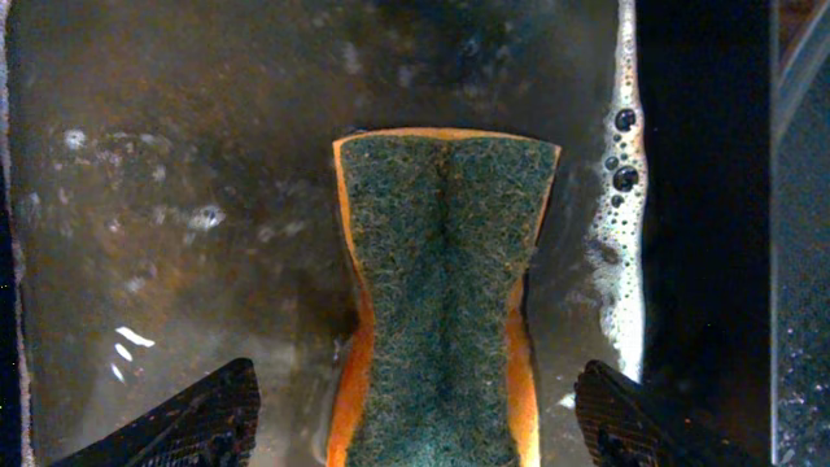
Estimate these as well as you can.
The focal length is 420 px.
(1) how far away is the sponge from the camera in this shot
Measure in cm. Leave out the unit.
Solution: 9.3
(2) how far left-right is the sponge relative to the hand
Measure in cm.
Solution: right: 0.7
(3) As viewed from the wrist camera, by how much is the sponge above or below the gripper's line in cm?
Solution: up: 4.0
